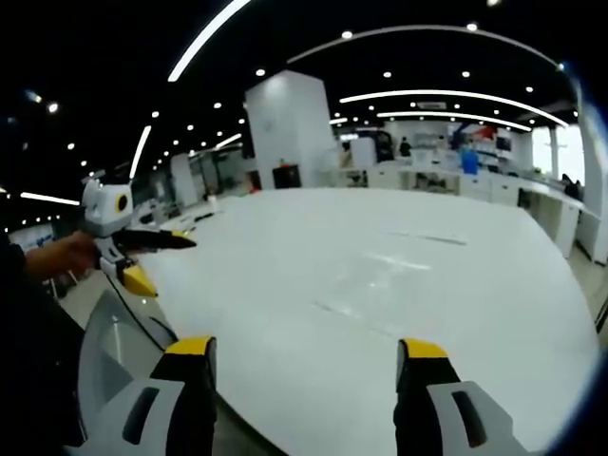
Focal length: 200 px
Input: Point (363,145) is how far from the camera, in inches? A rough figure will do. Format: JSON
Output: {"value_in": 94}
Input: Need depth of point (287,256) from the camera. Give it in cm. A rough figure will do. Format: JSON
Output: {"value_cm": 53}
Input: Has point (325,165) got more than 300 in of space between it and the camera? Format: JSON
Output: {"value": false}
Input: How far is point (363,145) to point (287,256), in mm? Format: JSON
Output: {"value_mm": 2431}
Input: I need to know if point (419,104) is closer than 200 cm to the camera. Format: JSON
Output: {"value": false}
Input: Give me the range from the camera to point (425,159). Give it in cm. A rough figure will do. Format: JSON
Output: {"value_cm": 196}
